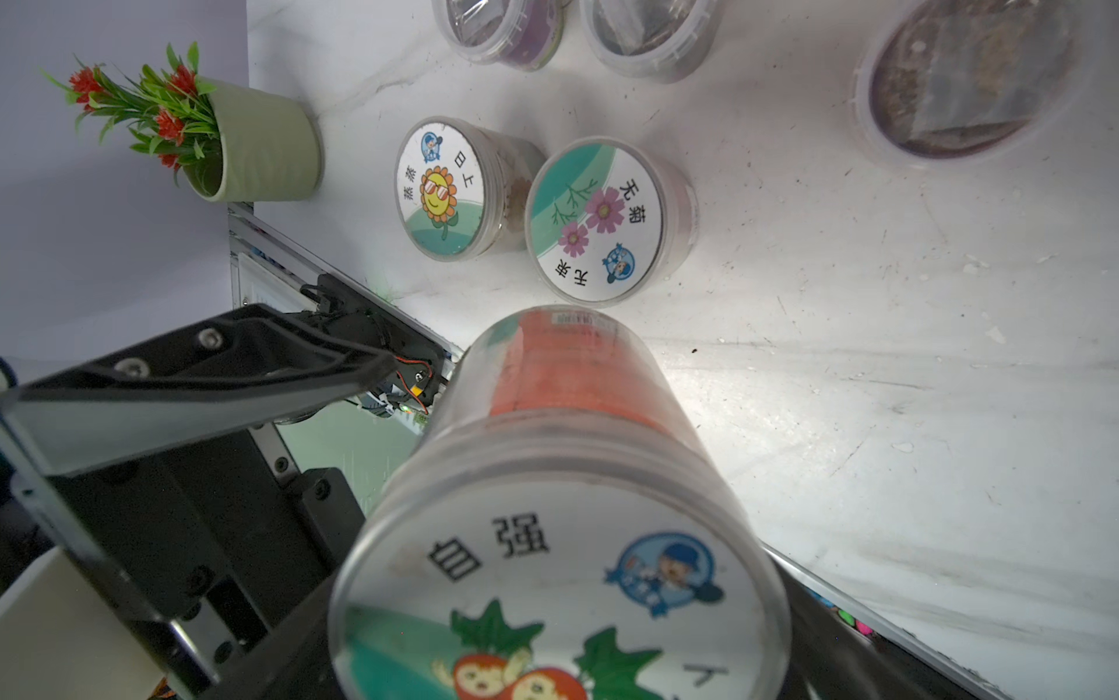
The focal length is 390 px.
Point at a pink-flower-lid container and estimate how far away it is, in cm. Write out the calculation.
Location: (612, 229)
Edges: (569, 145), (644, 285)
Span in the image = sqrt((644 - 569)**2 + (285 - 145)**2) = 159 px
Real span ~ 7.9 cm
Depth = focal length * real span / span in the image = 390 * 7.9 / 159 = 19.4 cm
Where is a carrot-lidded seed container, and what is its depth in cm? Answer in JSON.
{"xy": [647, 611], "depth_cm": 6.4}
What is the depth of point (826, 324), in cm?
24.4
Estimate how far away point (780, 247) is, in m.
0.245
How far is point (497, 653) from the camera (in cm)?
6.5
